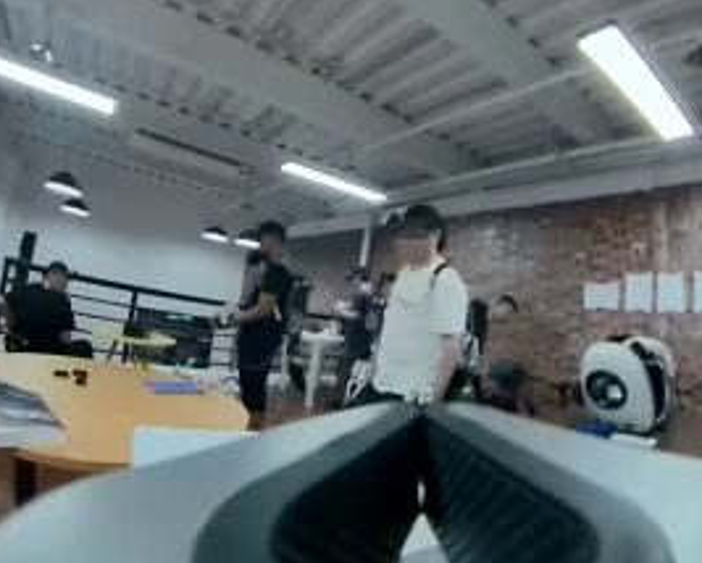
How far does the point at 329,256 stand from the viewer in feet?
17.634

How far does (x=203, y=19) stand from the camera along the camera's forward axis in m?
2.378

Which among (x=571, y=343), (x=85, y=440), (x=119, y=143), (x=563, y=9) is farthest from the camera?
(x=119, y=143)

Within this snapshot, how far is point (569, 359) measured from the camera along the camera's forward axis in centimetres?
300.5

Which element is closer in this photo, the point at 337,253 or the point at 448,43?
the point at 448,43

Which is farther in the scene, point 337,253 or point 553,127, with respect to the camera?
point 337,253

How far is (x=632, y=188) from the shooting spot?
104.52 inches

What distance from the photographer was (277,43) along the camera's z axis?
2560 mm

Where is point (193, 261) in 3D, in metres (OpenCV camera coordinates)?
(-1.969, -0.211, 4.896)

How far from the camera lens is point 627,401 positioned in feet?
4.074

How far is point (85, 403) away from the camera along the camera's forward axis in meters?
1.102

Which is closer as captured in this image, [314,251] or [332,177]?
[332,177]

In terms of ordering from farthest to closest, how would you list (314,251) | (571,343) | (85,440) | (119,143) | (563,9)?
1. (314,251)
2. (119,143)
3. (571,343)
4. (563,9)
5. (85,440)

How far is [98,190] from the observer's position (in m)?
4.394

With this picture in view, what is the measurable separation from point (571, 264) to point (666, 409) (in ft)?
6.649

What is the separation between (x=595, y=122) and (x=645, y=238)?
1.013 meters

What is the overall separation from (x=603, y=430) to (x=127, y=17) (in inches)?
134.37

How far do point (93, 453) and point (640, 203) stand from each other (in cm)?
353.1

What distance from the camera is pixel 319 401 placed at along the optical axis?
4242 mm

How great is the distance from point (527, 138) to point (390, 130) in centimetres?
134.1

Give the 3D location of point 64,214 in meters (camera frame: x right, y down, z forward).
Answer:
(-3.445, -0.680, 4.289)

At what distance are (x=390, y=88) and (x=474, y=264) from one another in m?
2.020

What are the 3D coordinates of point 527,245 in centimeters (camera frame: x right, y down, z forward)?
(165.5, -30.7, 350.0)
